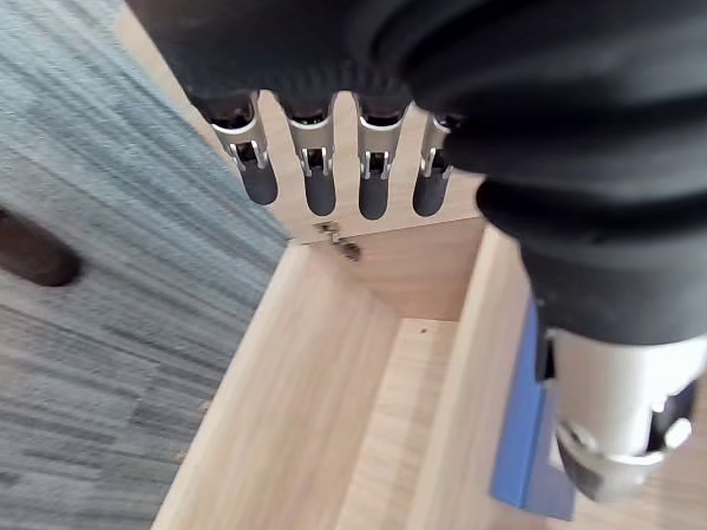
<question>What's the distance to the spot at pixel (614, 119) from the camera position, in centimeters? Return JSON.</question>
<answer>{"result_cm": 4.6}</answer>
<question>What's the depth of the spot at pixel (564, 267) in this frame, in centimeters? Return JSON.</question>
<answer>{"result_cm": 6.3}</answer>
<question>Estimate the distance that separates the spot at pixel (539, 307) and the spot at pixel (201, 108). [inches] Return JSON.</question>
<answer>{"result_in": 4.0}</answer>
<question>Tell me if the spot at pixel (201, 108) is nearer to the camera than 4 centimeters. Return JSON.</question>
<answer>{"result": false}</answer>
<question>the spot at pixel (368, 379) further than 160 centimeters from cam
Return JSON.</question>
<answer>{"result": false}</answer>
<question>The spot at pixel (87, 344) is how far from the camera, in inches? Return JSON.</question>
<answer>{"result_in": 20.4}</answer>
